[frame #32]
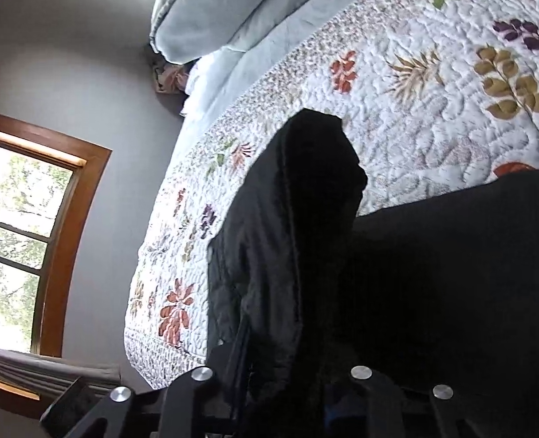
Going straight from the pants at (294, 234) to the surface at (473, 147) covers 16.9 cm.
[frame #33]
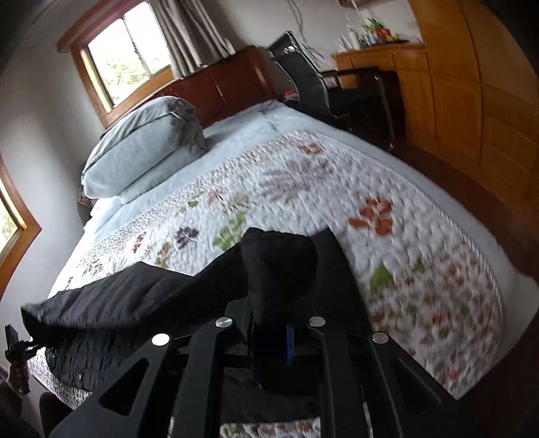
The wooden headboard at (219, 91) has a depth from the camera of 161.7 cm.
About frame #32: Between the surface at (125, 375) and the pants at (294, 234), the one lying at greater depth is the surface at (125, 375).
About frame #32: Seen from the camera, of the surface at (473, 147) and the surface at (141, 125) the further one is the surface at (141, 125).
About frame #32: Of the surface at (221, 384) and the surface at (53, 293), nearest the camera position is the surface at (221, 384).
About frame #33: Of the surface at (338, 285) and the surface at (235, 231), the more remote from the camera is the surface at (235, 231).
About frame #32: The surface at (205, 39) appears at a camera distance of 76.9 cm.
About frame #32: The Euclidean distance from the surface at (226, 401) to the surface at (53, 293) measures 168.4 cm.
